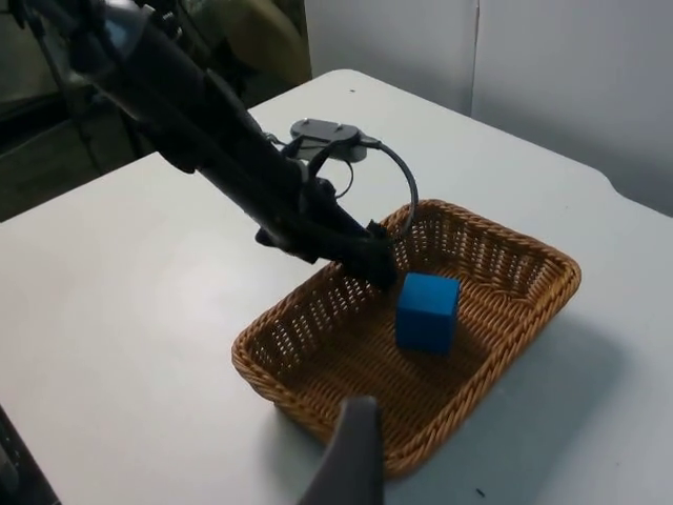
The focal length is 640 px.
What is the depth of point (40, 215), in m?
0.832
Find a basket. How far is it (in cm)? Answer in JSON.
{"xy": [321, 349], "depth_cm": 61.7}
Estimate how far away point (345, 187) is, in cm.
84.0
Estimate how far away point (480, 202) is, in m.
0.800
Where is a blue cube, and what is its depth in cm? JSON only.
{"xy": [426, 316], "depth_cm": 57.7}
